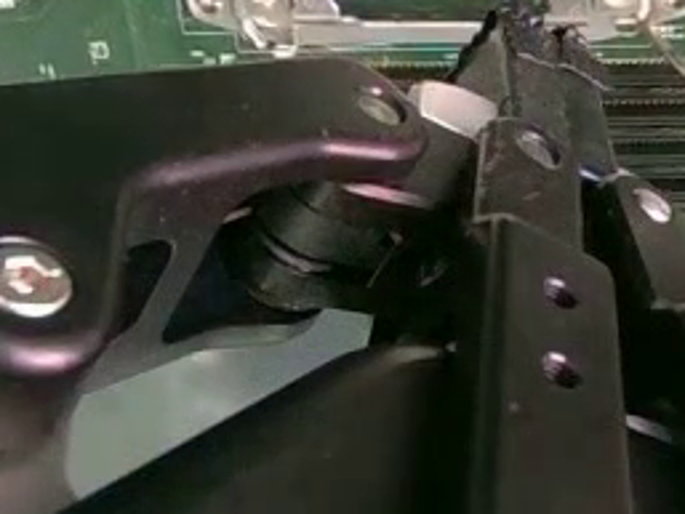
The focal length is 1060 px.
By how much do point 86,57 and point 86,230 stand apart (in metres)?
0.16

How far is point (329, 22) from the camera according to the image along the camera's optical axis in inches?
8.30

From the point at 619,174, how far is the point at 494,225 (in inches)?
1.39

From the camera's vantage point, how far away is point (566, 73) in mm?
144

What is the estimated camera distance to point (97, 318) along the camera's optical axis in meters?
0.07

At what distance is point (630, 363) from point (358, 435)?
3.8 centimetres

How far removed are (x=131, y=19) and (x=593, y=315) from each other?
153 millimetres

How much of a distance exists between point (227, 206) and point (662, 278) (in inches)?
1.77

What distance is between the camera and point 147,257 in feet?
0.31

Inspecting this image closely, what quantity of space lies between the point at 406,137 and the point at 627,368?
0.03m

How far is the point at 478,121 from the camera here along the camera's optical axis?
0.417ft

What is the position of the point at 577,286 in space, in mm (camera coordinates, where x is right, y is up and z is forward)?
(21, -3, 93)

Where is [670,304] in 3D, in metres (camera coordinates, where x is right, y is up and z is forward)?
(0.032, -0.005, 0.103)

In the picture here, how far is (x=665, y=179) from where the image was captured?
23.1 cm

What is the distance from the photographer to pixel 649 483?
8.6cm

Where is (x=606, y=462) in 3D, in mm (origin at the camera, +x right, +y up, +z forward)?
(19, -14, 75)

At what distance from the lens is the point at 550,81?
0.14 m

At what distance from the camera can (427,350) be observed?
8.9 cm
